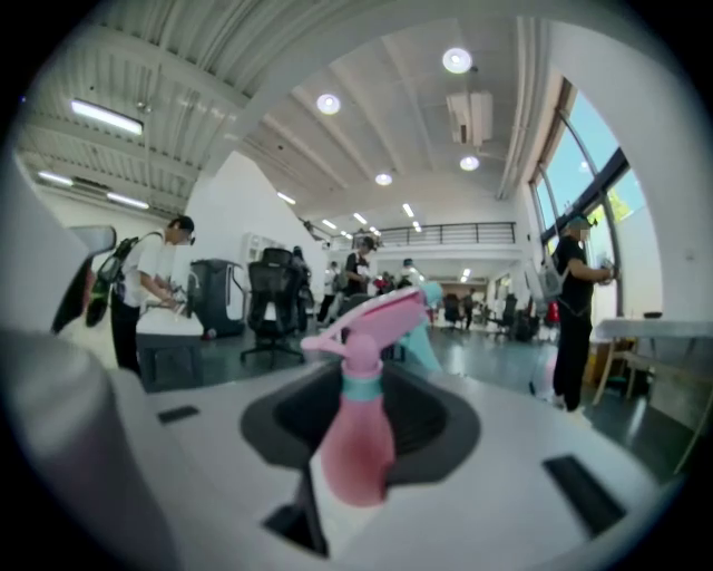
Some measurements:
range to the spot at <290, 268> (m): 1.49
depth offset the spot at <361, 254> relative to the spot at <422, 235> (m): -3.94
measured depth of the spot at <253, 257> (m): 3.40
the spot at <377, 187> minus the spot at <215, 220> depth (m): 4.57
